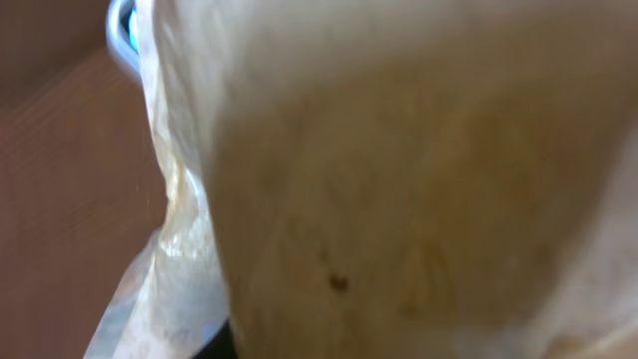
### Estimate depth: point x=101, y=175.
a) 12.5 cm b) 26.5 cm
b)

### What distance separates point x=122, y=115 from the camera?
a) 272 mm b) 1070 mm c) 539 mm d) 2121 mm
a)

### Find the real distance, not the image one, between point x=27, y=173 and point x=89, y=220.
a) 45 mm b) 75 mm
b)

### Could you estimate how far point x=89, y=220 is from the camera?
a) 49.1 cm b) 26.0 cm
b)

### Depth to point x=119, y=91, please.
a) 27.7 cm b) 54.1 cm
a)

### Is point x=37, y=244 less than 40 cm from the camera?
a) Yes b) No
a)

